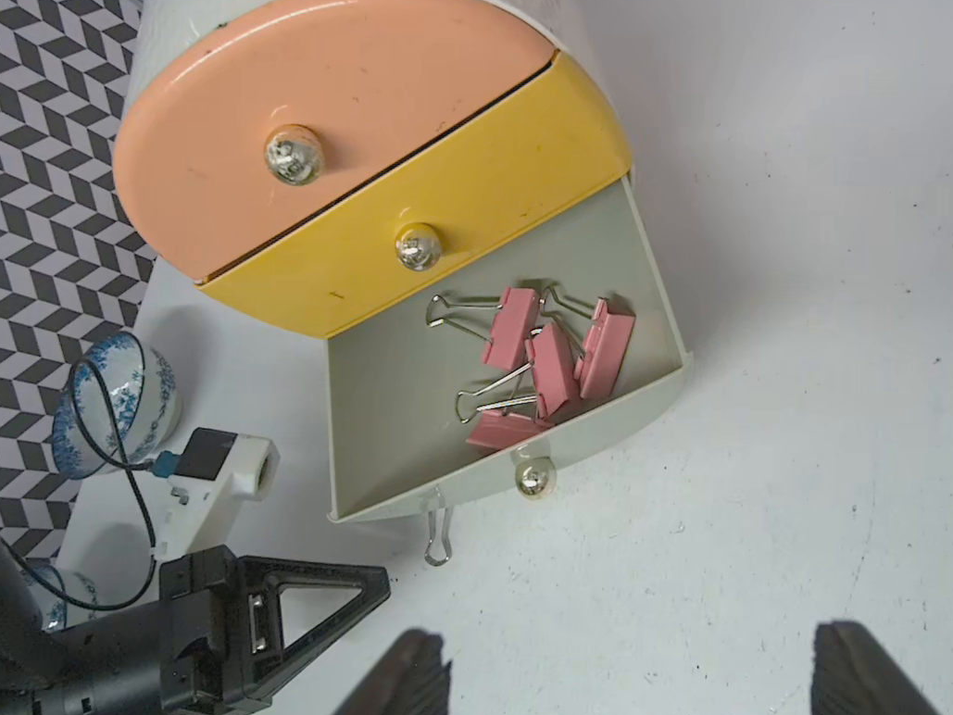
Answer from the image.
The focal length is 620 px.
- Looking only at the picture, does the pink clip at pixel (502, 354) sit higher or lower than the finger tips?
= higher
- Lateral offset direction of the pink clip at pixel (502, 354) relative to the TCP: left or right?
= left
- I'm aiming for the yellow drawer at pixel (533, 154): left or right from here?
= left
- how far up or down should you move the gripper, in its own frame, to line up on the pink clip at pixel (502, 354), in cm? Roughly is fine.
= down: 12
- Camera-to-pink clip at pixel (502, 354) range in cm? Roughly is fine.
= 38
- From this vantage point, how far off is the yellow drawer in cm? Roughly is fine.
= 30
